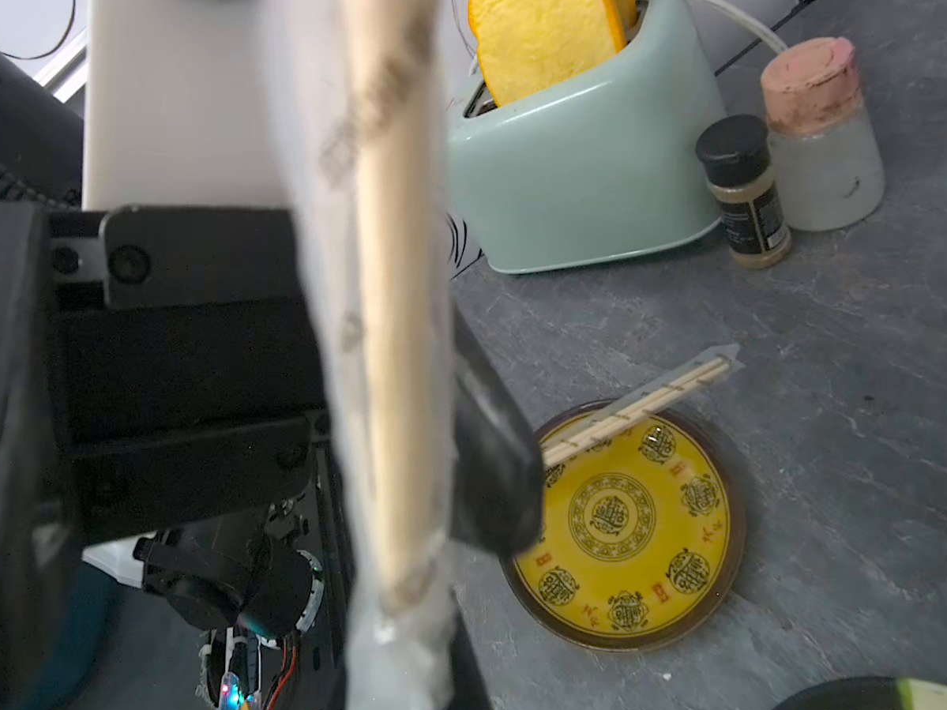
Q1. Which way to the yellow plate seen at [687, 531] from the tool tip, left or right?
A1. right

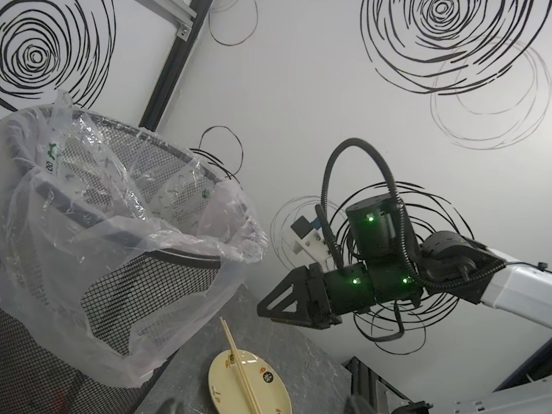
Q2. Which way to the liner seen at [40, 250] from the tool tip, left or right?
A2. left

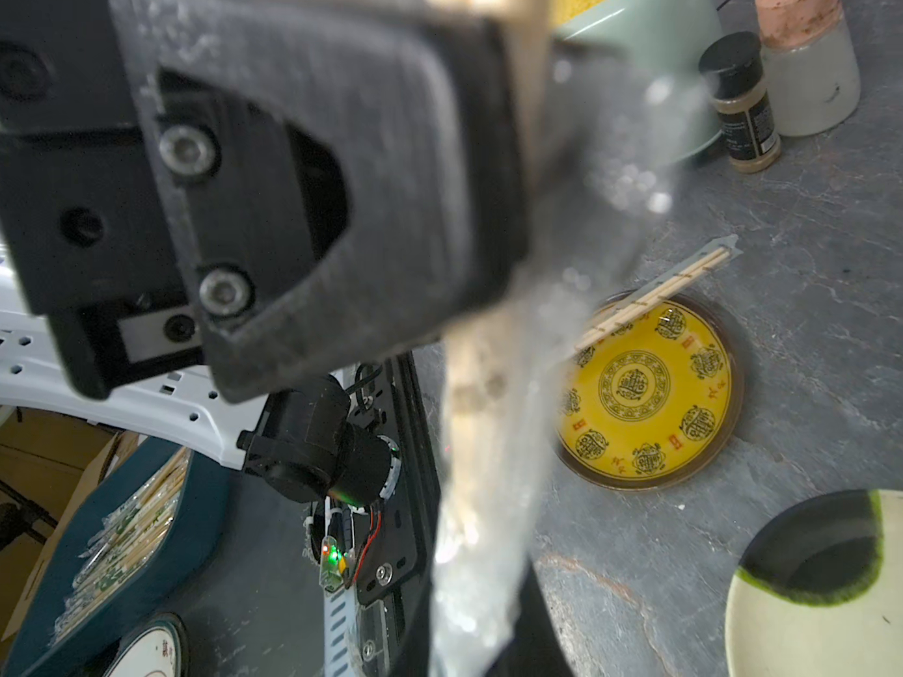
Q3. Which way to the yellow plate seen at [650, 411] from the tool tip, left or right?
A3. right

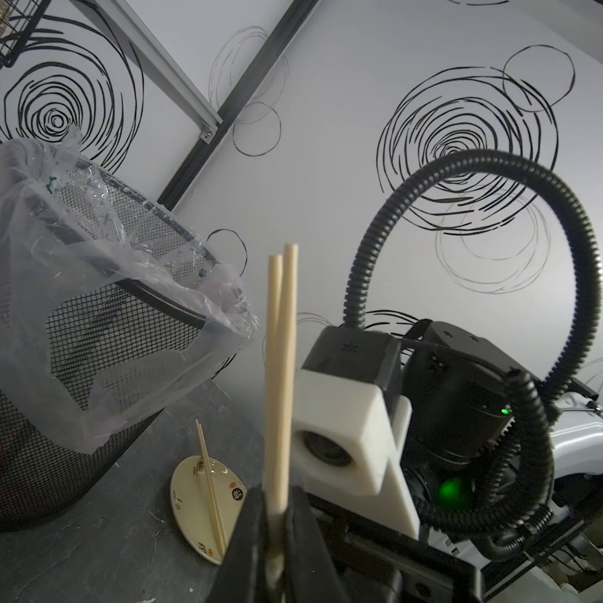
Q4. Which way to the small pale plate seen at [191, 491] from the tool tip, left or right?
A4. left

